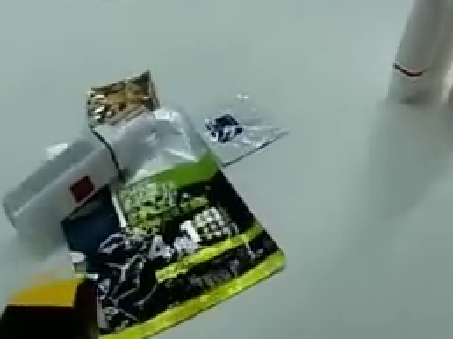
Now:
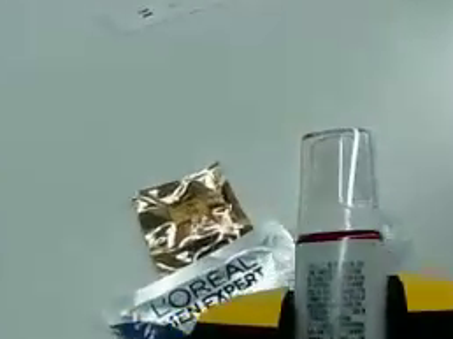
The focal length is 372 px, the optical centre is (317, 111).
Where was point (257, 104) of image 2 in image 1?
[192, 39]
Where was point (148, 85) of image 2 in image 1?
[116, 30]
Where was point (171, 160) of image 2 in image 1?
[118, 72]
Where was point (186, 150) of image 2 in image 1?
[131, 66]
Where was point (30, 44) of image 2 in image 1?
[37, 11]
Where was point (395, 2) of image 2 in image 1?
out of view
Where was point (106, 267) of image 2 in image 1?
[55, 131]
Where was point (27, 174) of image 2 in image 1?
[20, 83]
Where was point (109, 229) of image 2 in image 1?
[64, 110]
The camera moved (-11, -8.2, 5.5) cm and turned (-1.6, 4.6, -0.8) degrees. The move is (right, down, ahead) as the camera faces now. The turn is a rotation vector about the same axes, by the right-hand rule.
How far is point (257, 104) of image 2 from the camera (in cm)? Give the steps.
Match in image 1: (192, 39)
Lens distortion: too large to triangulate
Depth by eye ≈ 30.4 cm
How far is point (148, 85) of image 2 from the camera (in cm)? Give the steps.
Match in image 1: (116, 30)
Lens distortion: too large to triangulate
Depth by eye ≈ 29.3 cm
